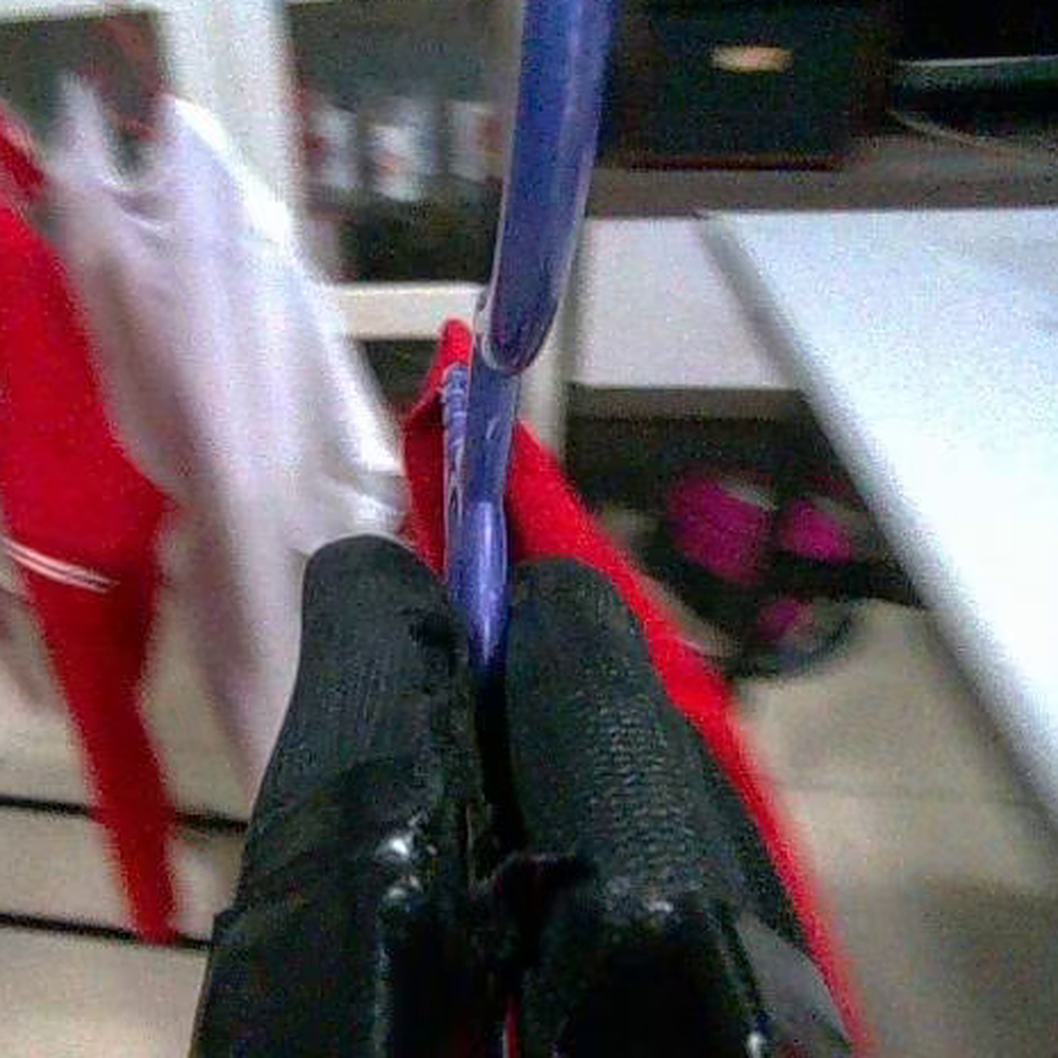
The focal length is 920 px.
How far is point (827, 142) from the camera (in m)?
0.967
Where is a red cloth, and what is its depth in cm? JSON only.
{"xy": [83, 517], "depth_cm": 51.5}
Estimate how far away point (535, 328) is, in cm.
7.2
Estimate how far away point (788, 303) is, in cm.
46.2
